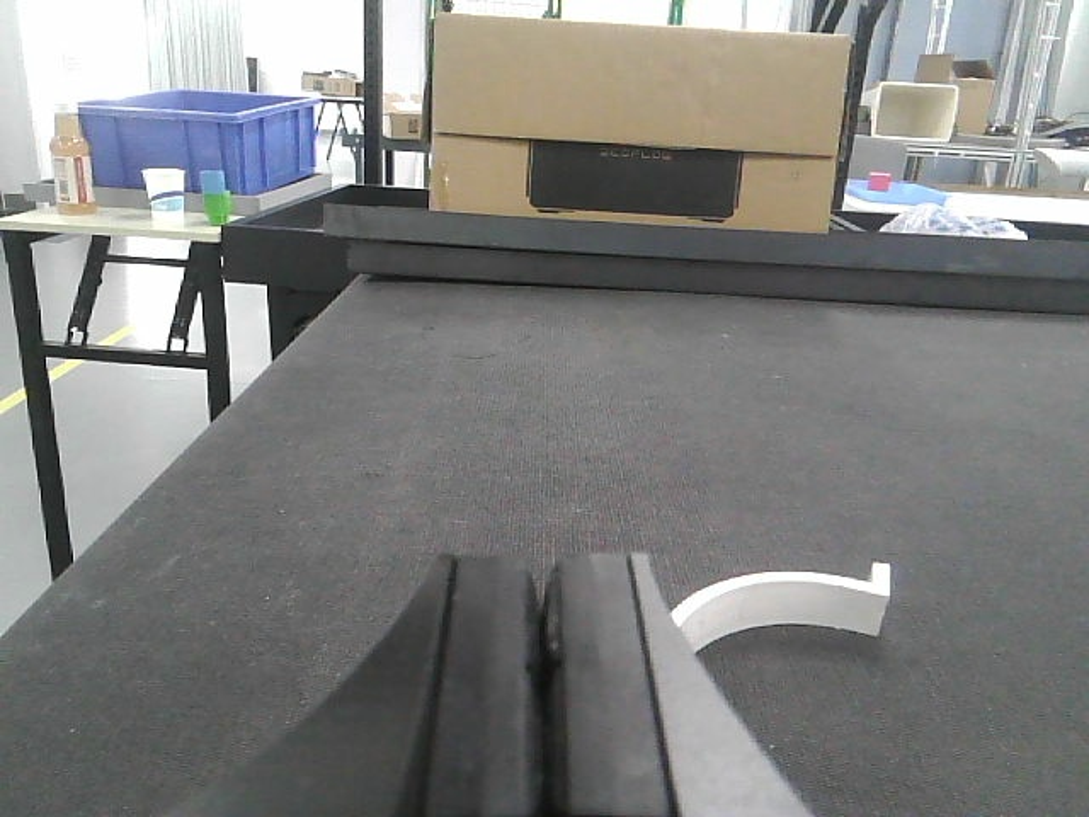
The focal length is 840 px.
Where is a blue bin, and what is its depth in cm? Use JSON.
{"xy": [194, 137], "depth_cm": 144.0}
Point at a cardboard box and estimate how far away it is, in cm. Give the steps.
Position in the image: (638, 118)
Opposite edges: (432, 113), (840, 135)
Size in the image = √((840 - 432)² + (135 - 113)²) = 409 px
Physical size ≈ 45.2 cm
Distance = focal length × physical size / size in the image = 840 × 45.2 / 409 = 92.8 cm
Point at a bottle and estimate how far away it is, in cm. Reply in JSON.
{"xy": [70, 162], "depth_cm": 136.0}
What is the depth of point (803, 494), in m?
0.51
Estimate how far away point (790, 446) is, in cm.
57.6
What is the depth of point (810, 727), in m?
0.33
